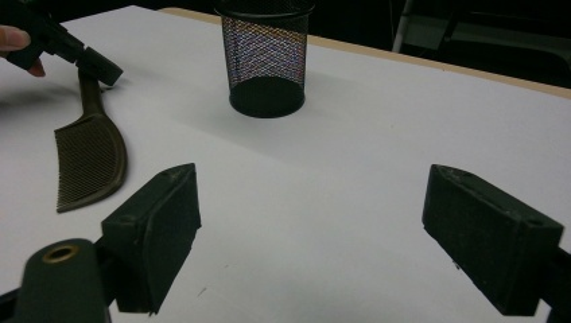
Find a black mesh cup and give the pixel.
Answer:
[265, 55]

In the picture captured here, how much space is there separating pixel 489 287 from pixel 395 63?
1.261 feet

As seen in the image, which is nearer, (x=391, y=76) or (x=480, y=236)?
(x=480, y=236)

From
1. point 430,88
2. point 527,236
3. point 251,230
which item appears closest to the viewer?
point 527,236

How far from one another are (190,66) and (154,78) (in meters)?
0.05

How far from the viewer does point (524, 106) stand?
0.32m

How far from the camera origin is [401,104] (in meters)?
0.32

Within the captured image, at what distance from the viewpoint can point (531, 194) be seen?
225 millimetres

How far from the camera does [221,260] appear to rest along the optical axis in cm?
18.0

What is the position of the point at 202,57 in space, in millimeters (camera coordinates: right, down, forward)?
(-115, -146, 409)

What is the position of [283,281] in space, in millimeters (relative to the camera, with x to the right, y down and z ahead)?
(-1, 71, 170)

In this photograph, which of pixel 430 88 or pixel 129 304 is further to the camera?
pixel 430 88

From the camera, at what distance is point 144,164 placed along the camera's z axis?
0.24m

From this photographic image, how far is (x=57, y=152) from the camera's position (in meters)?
0.25

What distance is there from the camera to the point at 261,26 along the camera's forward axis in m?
0.24

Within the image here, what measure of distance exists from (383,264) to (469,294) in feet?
0.16

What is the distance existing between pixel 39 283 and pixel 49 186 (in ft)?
0.72

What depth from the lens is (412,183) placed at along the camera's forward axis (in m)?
0.23
